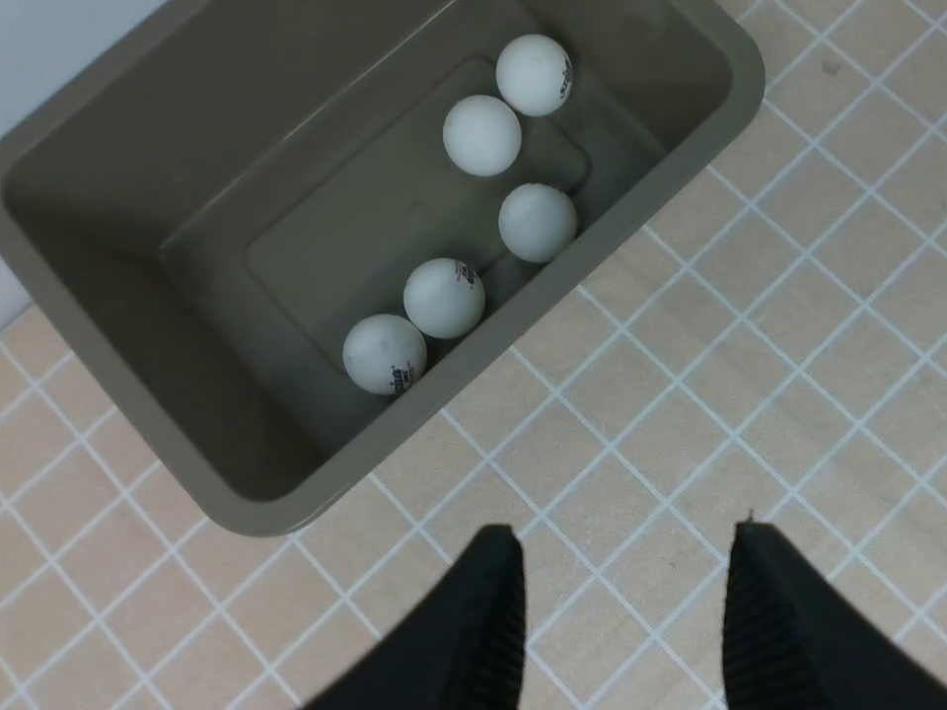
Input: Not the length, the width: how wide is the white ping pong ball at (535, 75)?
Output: 3.9 centimeters
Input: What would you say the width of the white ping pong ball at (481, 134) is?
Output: 4.0 centimeters
